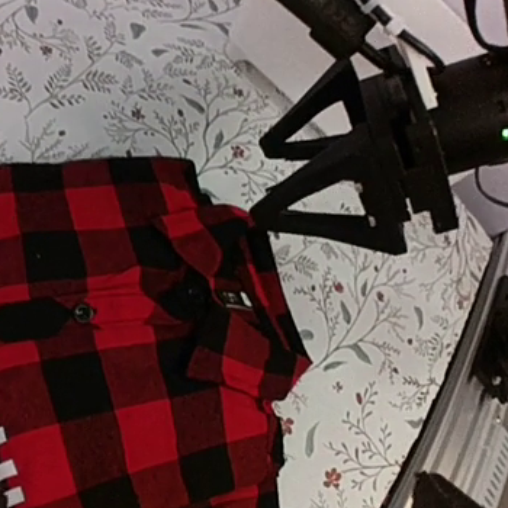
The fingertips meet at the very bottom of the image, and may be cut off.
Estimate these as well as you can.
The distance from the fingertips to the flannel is 8.2 inches.
